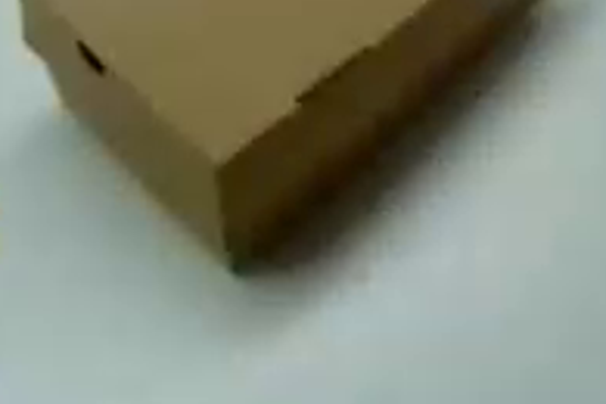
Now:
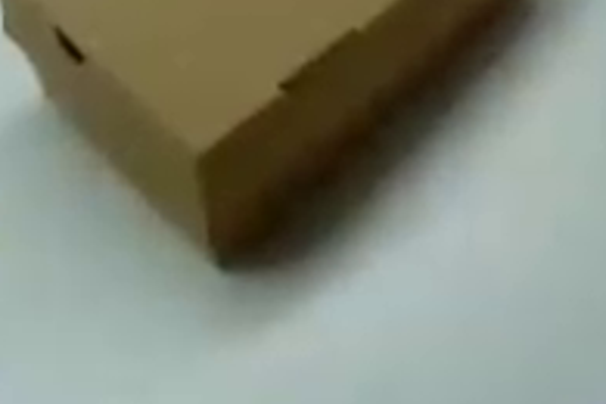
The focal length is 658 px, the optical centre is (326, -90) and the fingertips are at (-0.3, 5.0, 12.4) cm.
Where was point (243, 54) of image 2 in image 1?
[260, 66]
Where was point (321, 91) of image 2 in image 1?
[329, 109]
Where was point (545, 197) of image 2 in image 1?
[548, 209]
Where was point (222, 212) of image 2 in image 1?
[238, 221]
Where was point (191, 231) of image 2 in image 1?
[207, 238]
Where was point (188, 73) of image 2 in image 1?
[205, 84]
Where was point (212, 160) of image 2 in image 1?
[231, 170]
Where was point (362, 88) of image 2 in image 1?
[366, 108]
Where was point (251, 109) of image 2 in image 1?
[269, 122]
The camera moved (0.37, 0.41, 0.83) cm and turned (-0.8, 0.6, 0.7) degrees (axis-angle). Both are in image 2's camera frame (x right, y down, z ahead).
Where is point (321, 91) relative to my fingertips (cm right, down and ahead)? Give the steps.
Match in image 1: (329, 109)
Lens distortion: small
Without the rotation = (329, 109) rotated by (0.8, -0.6, -0.7) degrees = (324, 99)
Parallax in y = 99 - 91 = 8 px, too small to triangulate
Depth ≈ 24.7 cm
Right of the camera ≈ -0.2 cm
Down from the camera ≈ 7.0 cm
From the fingertips = (right, down, depth) - fingertips = (-0.2, 7.0, 24.7) - (-0.3, 5.0, 12.4) = (0.1, 2.0, 12.3) cm
Between the fingers? no
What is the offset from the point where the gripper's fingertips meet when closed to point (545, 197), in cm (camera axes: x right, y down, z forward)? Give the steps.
Match in image 1: (548, 209)
Lens distortion: too large to triangulate
Depth ≈ 27.8 cm
Right of the camera ≈ 10.4 cm
Down from the camera ≈ 13.6 cm
From the fingertips = (right, down, depth) - fingertips = (10.4, 13.6, 27.8) - (-0.3, 5.0, 12.4) = (10.7, 8.6, 15.4) cm
Between the fingers? no
